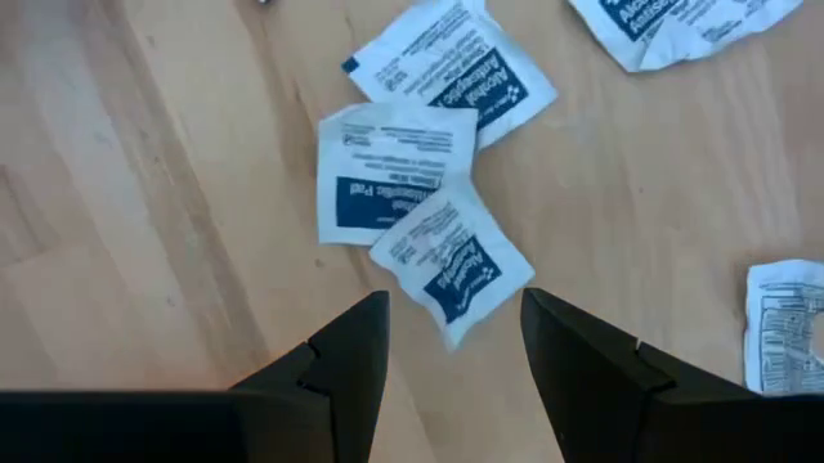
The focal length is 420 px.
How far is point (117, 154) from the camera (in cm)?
15.1
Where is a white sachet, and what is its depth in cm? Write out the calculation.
Position in the image: (458, 268)
Edges: (413, 210), (496, 307)
Size in pixels = √((496 − 413)² + (307 − 210)²) = 128 px
Real size ≈ 4.4 cm
Depth = focal length × real size ÷ size in pixels = 420 × 4.4 ÷ 128 = 14.4 cm
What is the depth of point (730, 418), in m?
0.04
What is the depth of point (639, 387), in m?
0.06
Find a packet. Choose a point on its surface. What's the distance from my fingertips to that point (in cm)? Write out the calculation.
Where the fingertips would meet: pixel (453, 305), depth ≈ 10.9 cm
Packet: pixel (395, 147), depth ≈ 13.6 cm
Forward = object depth − fingertip depth = 13.6 − 10.9 = 2.7 cm
Right of the fingertips ≈ -1.6 cm
Down from the fingertips ≈ -4.7 cm
Total distance = √(forward² + right² + down²) = √(2.7² + (-1.6)² + (-4.7)²) = 5.7 cm
